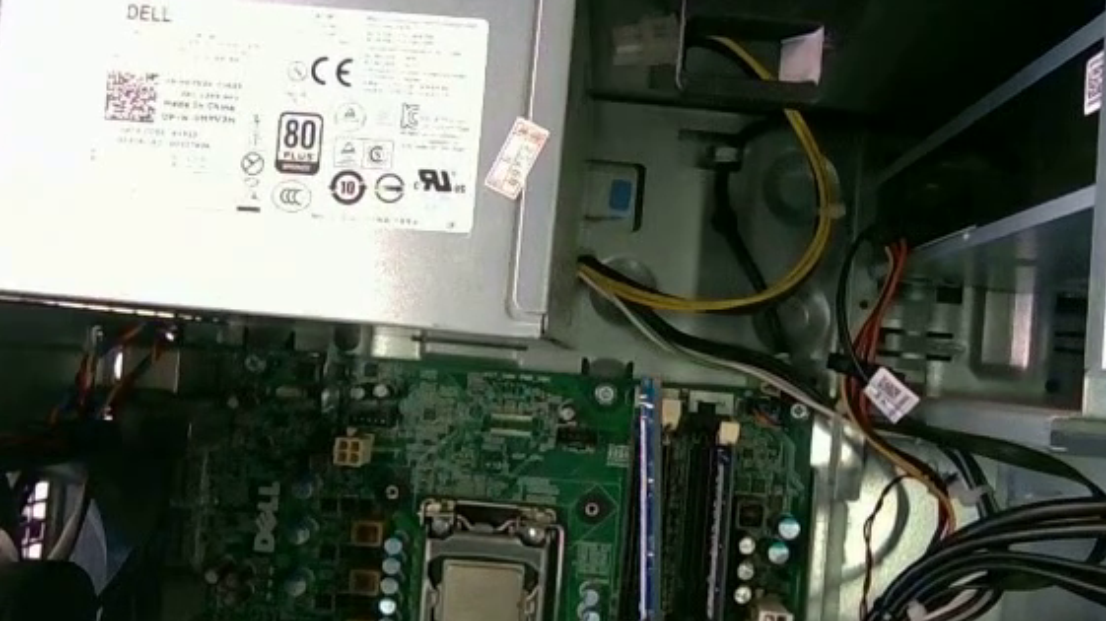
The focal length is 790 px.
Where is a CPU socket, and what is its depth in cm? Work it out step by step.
Location: (485, 552)
Edge pixels: (421, 589), (549, 600)
Size in pixels = sqrt((549 - 421)^2 + (600 - 589)^2) = 128 px
True size ≈ 4.7 cm
Depth = focal length * true size / size in pixels = 790 * 4.7 / 128 = 29.0 cm
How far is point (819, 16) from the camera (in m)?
0.15
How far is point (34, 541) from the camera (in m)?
0.21
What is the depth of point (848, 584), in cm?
30.1
